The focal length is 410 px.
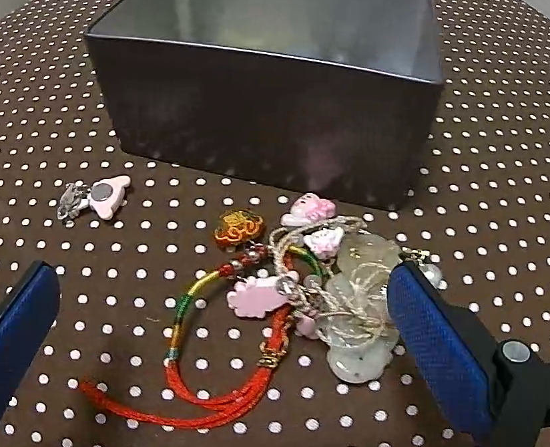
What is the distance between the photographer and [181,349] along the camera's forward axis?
0.140m

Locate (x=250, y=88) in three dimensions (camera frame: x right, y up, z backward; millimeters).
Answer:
(-8, 48, -141)

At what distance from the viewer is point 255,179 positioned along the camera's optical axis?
182 mm

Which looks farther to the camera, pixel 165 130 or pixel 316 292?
pixel 165 130

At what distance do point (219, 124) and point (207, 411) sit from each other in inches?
4.24

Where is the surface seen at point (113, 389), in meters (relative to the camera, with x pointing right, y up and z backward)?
(-0.054, -0.060, -0.130)

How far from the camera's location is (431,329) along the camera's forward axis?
9.0 cm

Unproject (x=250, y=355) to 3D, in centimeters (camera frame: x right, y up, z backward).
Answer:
(-0.7, -4.7, -14.0)

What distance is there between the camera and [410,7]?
0.519ft

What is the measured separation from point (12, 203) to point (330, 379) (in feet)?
0.531

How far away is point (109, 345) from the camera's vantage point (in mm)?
139

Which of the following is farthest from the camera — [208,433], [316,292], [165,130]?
[165,130]

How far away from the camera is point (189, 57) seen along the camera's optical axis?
136mm

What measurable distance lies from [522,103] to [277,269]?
7.70 inches

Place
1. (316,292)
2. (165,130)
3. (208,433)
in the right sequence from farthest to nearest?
(165,130), (316,292), (208,433)

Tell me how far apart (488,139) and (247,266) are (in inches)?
5.88

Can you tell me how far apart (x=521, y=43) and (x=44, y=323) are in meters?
0.352

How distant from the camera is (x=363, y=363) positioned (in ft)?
0.434

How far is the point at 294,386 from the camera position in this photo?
134mm

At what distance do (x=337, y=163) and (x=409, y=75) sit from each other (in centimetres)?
4.8

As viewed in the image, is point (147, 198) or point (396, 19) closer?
point (396, 19)

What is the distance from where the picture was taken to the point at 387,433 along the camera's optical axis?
4.90 inches
